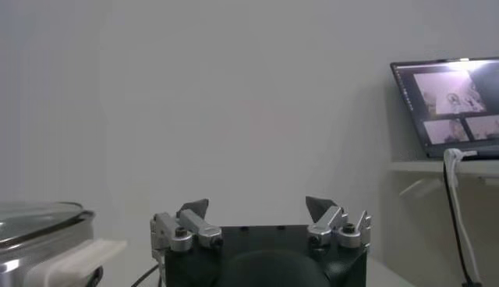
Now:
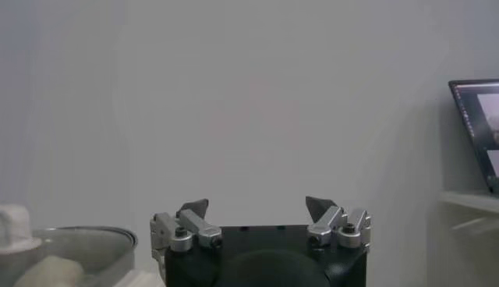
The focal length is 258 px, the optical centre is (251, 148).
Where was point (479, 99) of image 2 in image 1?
[415, 78]
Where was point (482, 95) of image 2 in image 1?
[417, 75]
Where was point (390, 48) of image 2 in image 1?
[337, 34]
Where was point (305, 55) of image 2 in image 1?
[259, 41]
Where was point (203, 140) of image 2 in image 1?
[164, 126]
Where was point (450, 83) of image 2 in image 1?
[391, 64]
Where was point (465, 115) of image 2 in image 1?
[405, 92]
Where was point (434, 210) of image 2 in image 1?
[385, 180]
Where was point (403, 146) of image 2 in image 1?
[354, 123]
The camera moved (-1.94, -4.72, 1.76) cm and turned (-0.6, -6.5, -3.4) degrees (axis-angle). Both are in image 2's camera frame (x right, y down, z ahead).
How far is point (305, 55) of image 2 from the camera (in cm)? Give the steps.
In image 1: (259, 41)
Lens distortion: small
Corrected for the turn = (259, 41) rotated by (0.6, 6.5, 3.4) degrees = (295, 38)
Shift in y = 38 - 55 = -17 px
Pixels from centre = 38 - 148 = -110 px
Depth = (focal length * move down - pixels from centre * move ahead) / shift = (258 * (-4.72) - (-110) * 1.76) / (-17) = (-1217.76 - (-193.6)) / (-17) = -1024.16 / (-17) = 60.2 cm
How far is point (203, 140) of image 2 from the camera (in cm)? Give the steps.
In image 1: (164, 126)
Lens distortion: small
Corrected for the turn = (164, 126) rotated by (0.6, 6.5, 3.4) degrees = (197, 120)
Shift in y = 120 - 140 = -20 px
Pixels from centre = 120 - 148 = -28 px
Depth = (focal length * move down - pixels from centre * move ahead) / shift = (258 * (-4.72) - (-28) * 1.76) / (-20) = (-1217.76 - (-49.28)) / (-20) = -1168.48 / (-20) = 58.4 cm
